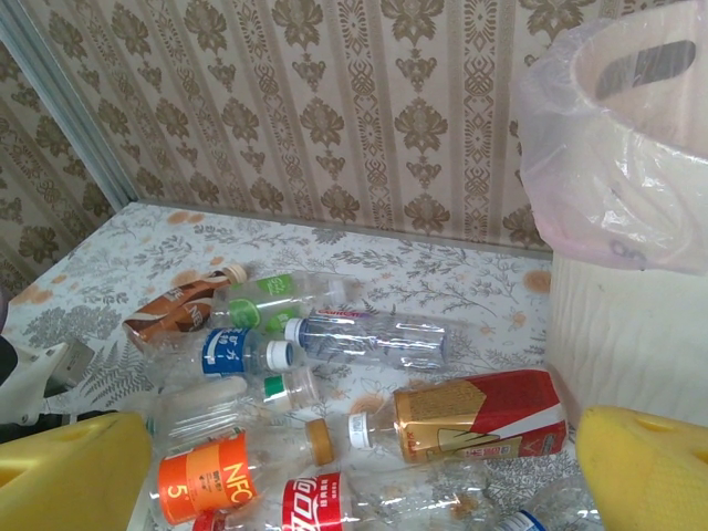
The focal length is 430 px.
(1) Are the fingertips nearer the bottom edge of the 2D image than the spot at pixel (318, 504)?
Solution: no
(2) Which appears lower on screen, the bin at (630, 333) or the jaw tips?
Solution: the jaw tips
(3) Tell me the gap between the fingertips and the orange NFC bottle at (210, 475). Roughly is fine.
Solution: 33 centimeters
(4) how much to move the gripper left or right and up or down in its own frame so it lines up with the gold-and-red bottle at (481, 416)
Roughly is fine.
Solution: right: 10 centimeters, down: 19 centimeters
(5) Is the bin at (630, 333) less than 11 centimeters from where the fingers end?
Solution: no
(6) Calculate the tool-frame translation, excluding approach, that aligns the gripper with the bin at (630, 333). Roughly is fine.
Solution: right: 17 centimeters, down: 8 centimeters
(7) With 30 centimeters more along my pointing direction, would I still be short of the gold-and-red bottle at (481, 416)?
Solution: no
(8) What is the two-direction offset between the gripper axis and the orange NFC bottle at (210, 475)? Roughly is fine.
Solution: left: 12 centimeters, down: 24 centimeters
